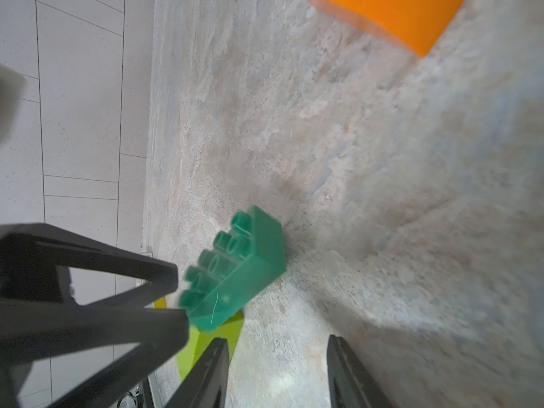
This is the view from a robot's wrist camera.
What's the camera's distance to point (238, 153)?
17.4 centimeters
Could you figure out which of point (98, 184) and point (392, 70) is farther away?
point (98, 184)
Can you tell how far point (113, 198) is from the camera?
54.4 centimeters
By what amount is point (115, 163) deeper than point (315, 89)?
42.2 centimeters
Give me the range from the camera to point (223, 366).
8.3 centimeters
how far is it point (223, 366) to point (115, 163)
58.1 centimeters
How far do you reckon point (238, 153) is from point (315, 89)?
7.9 centimeters
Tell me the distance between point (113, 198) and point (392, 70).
62.1 centimeters
